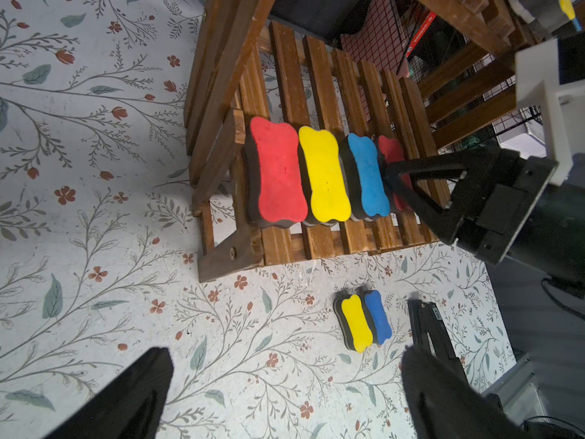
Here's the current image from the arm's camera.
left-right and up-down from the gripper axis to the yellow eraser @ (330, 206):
right: 1.4 inches, up: 0.6 inches
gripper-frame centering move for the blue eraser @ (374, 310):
right: 5.4 inches, down: 7.4 inches
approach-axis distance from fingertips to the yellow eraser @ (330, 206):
4.0 inches
